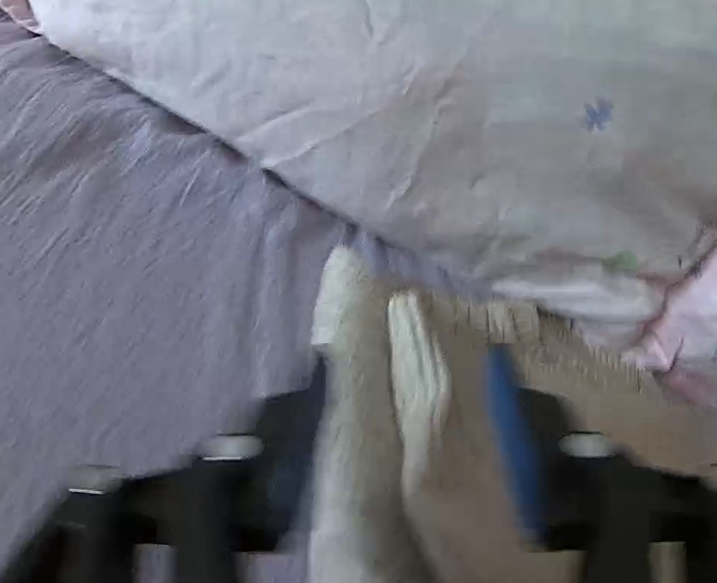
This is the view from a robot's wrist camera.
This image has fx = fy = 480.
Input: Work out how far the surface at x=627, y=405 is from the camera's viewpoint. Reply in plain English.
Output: The camera sees the surface at x=627, y=405 at a depth of 13.5in.
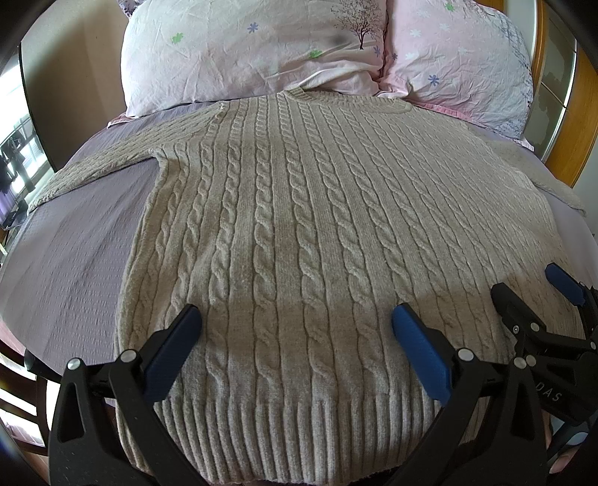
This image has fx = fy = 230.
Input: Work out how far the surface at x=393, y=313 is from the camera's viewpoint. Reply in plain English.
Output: The camera sees the surface at x=393, y=313 at a depth of 4.3in.
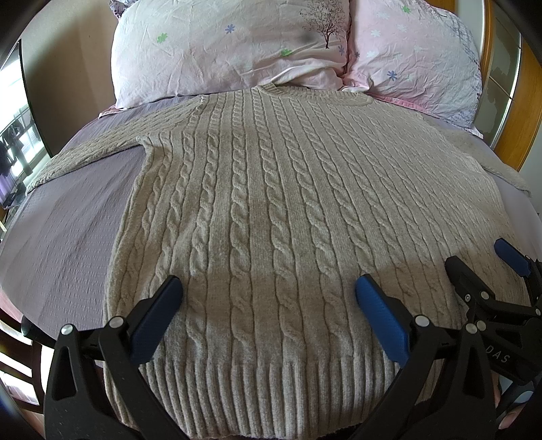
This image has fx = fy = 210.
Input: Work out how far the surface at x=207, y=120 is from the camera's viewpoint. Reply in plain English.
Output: The camera sees the surface at x=207, y=120 at a depth of 9.9in.
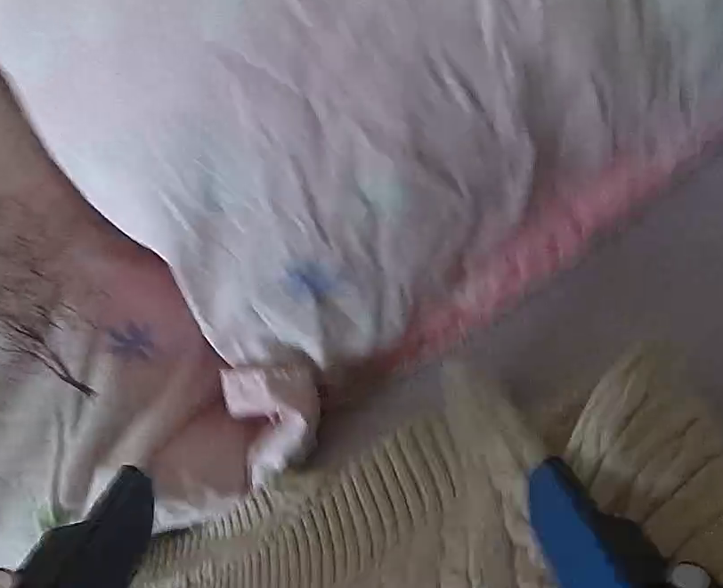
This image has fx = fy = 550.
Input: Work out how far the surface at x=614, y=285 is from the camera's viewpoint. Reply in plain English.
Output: The camera sees the surface at x=614, y=285 at a depth of 7.5in.
